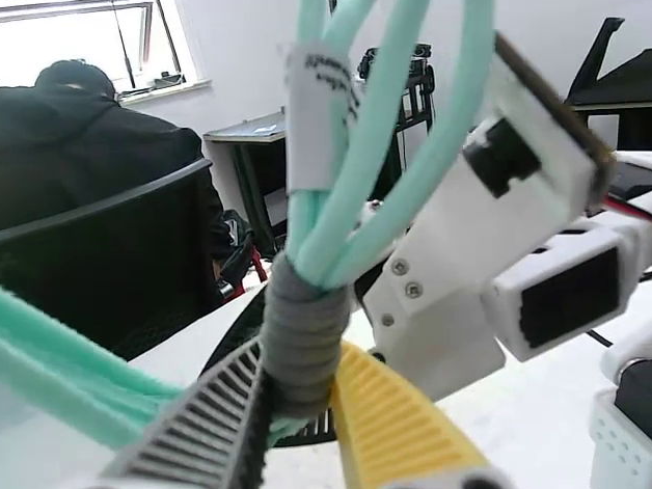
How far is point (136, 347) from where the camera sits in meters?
0.78

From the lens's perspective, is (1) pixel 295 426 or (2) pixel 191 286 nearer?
(1) pixel 295 426

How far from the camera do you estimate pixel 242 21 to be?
90.19 inches

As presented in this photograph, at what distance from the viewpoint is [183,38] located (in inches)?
86.04

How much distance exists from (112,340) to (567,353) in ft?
2.13

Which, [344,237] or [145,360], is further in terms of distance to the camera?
[145,360]

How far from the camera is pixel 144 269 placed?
74.7cm

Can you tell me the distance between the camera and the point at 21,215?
76.1 centimetres

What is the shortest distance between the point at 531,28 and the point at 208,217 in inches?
72.85

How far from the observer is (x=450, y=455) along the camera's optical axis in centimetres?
8.2

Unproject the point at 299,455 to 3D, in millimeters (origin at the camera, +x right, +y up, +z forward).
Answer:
(-23, -184, 409)

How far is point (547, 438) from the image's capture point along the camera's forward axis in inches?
14.16

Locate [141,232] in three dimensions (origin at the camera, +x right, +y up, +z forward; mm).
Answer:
(-280, 19, 715)

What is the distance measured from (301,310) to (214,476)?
0.124 ft

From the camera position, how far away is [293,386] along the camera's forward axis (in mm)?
111

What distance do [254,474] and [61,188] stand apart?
0.83 meters

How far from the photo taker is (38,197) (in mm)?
773

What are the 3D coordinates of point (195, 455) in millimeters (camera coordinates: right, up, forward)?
(-23, -38, 84)

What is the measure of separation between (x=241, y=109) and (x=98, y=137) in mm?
1601

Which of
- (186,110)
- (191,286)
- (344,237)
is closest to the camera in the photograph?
(344,237)

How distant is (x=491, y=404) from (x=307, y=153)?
0.37 metres

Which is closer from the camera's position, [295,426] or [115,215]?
[295,426]

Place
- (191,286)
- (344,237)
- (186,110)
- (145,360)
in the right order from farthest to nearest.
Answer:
1. (186,110)
2. (191,286)
3. (145,360)
4. (344,237)
